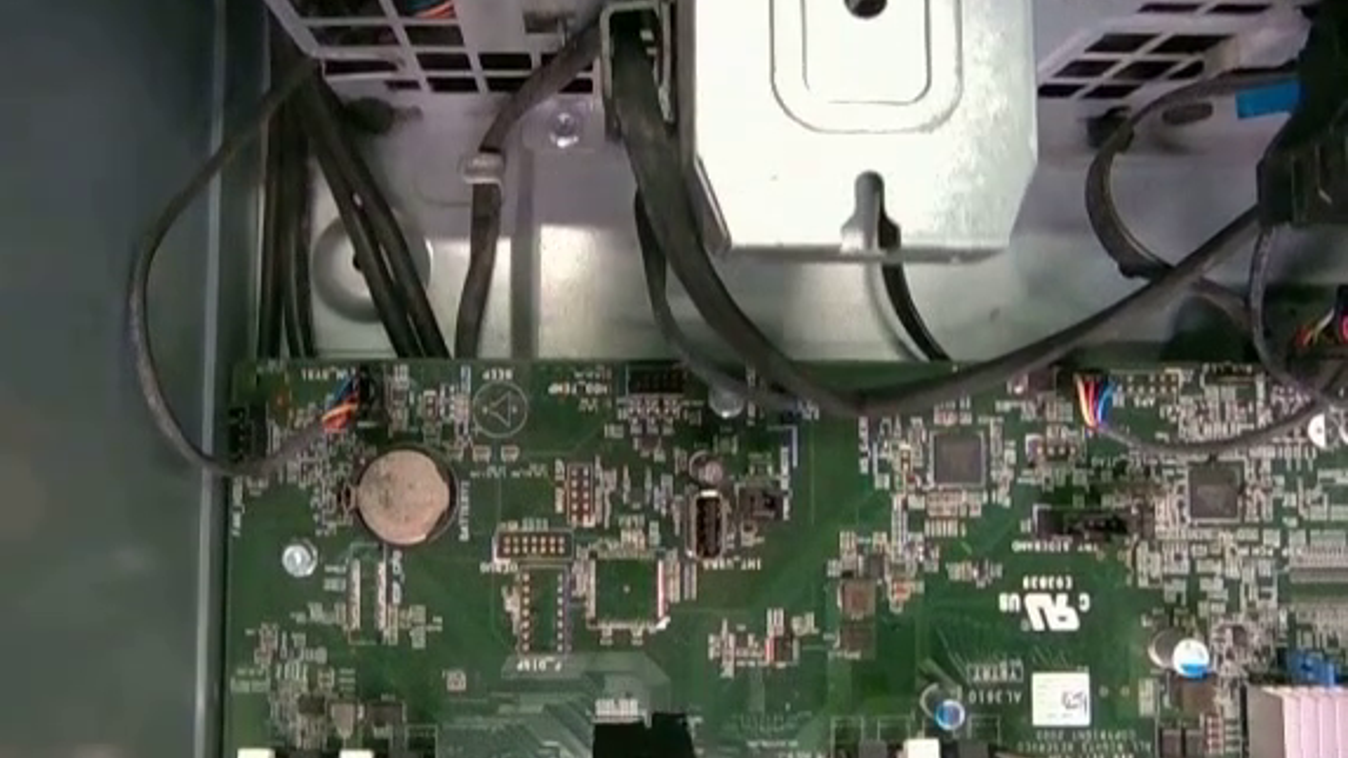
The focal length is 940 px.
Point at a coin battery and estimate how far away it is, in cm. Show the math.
Pixel: (405, 488)
Edge pixels: (369, 532), (440, 460)
Apparent size = sqrt((440 - 369)^2 + (532 - 460)^2) = 101 px
True size ≈ 2.2 cm
Distance from the camera = focal length * true size / apparent size = 940 * 2.2 / 101 = 20.5 cm
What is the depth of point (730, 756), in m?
0.203
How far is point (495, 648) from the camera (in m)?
0.205
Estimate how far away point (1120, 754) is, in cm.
20.4
